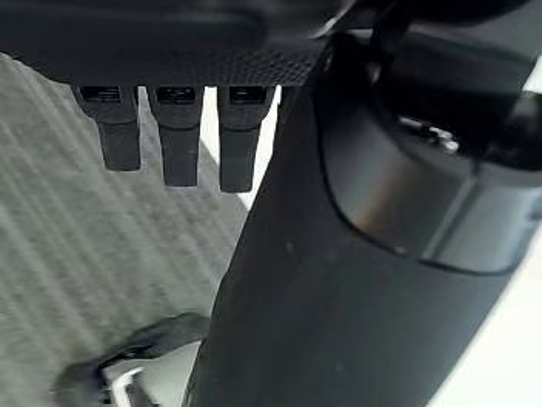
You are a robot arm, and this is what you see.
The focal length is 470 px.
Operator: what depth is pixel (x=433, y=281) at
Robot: Around 2.8 in.
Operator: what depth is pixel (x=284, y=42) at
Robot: Around 2.7 in.
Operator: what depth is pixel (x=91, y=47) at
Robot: Around 2.7 in.
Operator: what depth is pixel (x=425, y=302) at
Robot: Around 2.8 in.
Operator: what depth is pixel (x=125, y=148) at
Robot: Around 6.0 in.
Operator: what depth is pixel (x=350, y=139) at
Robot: Around 2.6 in.
